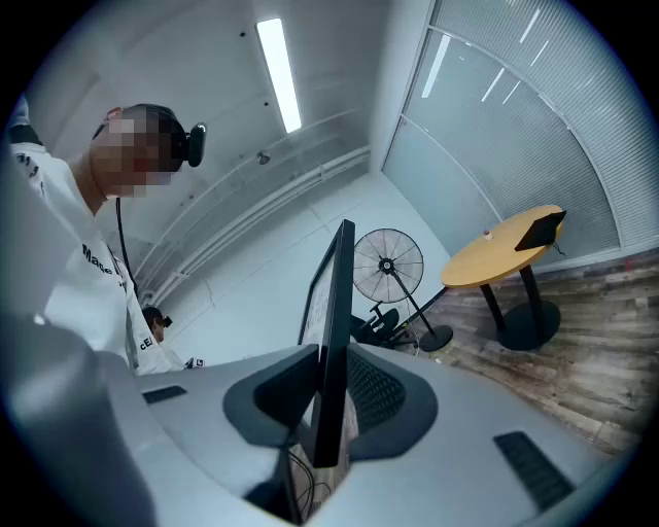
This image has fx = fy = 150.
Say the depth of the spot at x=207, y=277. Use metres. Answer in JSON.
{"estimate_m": 2.57}
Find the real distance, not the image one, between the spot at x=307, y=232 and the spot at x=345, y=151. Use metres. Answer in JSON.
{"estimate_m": 1.73}
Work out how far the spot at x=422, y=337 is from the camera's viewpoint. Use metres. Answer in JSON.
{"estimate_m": 1.70}
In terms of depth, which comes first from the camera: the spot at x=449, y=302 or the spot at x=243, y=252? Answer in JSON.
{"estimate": "spot at x=449, y=302"}
